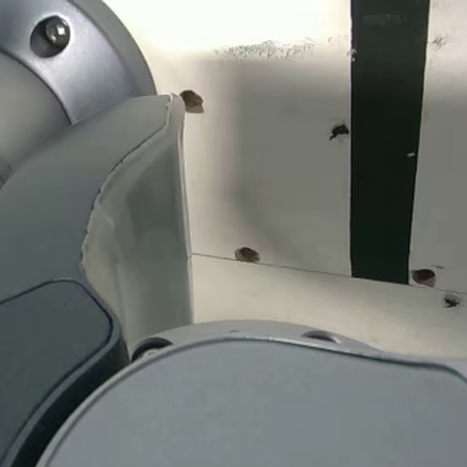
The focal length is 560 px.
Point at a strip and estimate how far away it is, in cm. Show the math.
Location: (390, 50)
Opposite edges: (351, 41), (425, 47)
Size in pixels = sqrt((425 - 351)^2 + (47 - 41)^2) = 74 px
Physical size ≈ 2.0 cm
Distance from the camera = focal length * physical size / size in pixels = 560 * 2.0 / 74 = 15.1 cm
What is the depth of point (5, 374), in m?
0.06
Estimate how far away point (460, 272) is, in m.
0.19
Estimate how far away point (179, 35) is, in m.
0.18
